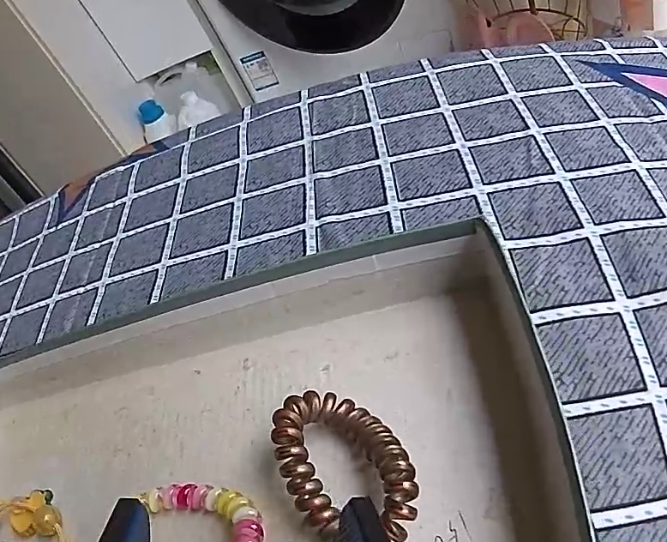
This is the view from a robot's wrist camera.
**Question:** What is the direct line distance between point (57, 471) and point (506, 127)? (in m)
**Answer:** ~0.290 meters

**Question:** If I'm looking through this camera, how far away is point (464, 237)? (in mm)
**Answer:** ~192 millimeters

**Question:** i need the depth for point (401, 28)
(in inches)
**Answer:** ~48.4 inches

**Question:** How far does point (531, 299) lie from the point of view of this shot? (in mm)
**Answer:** ~198 millimeters

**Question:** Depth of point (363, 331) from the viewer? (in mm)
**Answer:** ~209 millimeters

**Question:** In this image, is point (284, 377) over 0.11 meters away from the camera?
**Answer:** yes

